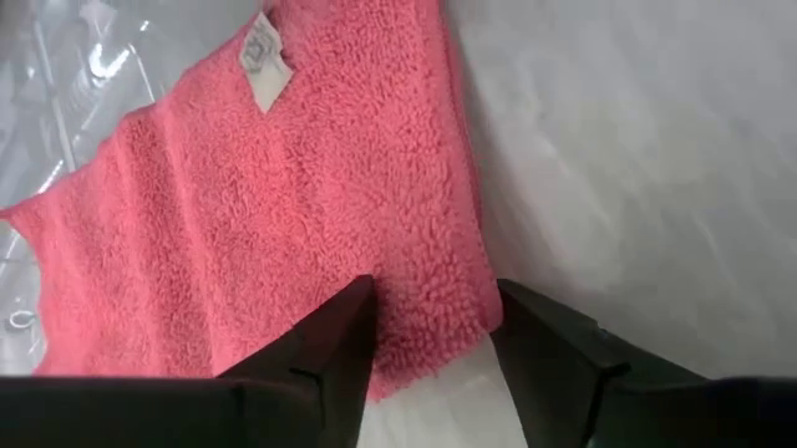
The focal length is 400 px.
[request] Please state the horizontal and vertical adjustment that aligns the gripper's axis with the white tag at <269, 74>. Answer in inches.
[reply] Shift 2.2 inches to the left and 2.3 inches up.
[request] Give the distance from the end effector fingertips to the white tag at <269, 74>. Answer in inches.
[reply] About 3.7 inches from the white tag at <269, 74>.
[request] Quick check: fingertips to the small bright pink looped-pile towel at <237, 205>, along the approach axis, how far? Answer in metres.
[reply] Approx. 0.044 metres.
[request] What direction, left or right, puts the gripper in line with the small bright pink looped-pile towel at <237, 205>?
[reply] Hmm, left.
